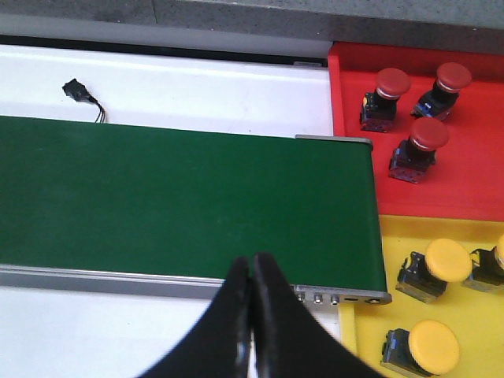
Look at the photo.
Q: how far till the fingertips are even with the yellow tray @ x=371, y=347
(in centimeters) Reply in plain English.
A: Ignoring sideways offset, the yellow tray @ x=371, y=347 is ahead of the fingertips along the approach axis by 17.6 centimeters.
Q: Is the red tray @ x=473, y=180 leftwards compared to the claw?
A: no
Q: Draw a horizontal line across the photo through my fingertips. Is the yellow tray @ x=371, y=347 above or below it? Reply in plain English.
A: The yellow tray @ x=371, y=347 appears below the fingertips in the photo.
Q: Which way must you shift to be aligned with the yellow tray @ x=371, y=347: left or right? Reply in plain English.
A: With the gripper as reference, the yellow tray @ x=371, y=347 sits to the right.
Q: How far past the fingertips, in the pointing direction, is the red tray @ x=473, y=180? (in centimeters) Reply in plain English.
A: Ignoring sideways offset, the red tray @ x=473, y=180 is ahead of the fingertips along the approach axis by 31.8 centimeters.
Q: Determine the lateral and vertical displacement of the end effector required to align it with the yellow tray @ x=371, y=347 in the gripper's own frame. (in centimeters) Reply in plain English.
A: To center the yellow tray @ x=371, y=347 on the tool axis, the gripper moves 10.7 centimeters right and 19.4 centimeters down.
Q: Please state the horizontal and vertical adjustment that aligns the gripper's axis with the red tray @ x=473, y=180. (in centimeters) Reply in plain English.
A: The in-plane displacement from the gripper axis to the red tray @ x=473, y=180 amounts to 25.7 centimeters right and 8.7 centimeters down.
